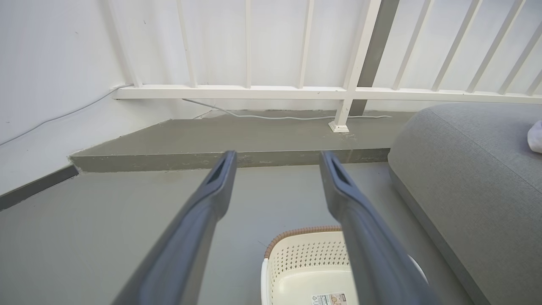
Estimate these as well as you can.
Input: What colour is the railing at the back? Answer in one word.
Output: White
Input: The white wall at column 51, row 84 — depth? (in centimetres)
Output: 53.2 centimetres
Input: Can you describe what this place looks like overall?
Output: It is a plain space with a smooth grey floor, a raised grey ledge and a white railing along the back. A light-coloured basket sits on the floor near the gripper, and a large grey padded piece of furniture is on the right. A thin white cable runs along the wall and ledge.
Input: What's the z-distance of the point at column 236, row 72 from the camera? (in centimetres)
Output: 92.8 centimetres
Input: i need the depth for the point at column 116, row 146
(in centimetres)
Output: 70.9 centimetres
Input: Tell me: the point at column 210, row 77 or the point at column 327, row 226, which is nearer the camera?
Output: the point at column 327, row 226
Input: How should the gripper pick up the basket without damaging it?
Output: Grip it gently by the rim and lift it slowly, keeping it level.
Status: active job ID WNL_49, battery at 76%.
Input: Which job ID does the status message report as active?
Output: WNL_49
